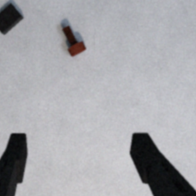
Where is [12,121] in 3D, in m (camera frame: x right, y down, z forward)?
(-0.163, 0.046, 0.380)

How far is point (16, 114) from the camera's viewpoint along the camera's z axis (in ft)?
1.244

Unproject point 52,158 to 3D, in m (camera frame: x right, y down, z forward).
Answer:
(-0.087, 0.115, 0.399)

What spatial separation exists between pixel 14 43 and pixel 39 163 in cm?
23.1

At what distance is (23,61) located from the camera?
36.6 cm

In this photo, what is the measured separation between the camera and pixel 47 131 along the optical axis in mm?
390

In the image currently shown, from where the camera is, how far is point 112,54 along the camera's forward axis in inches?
14.99

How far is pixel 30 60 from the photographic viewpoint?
0.367 meters

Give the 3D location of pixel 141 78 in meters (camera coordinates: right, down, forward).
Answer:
(0.075, -0.035, 0.393)

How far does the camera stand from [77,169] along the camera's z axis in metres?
0.406

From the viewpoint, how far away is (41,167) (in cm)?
39.9

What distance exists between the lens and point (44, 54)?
368 mm

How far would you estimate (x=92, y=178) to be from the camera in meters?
0.411
